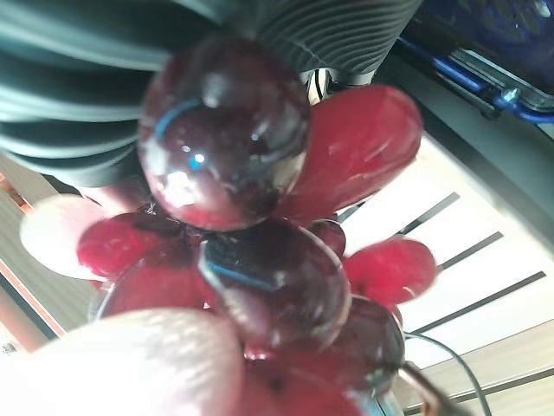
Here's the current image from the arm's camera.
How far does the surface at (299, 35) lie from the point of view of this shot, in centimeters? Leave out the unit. 7.6
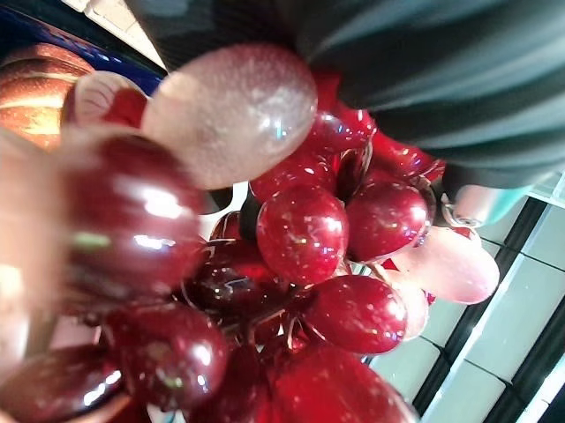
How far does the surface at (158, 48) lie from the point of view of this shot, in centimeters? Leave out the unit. 6.4
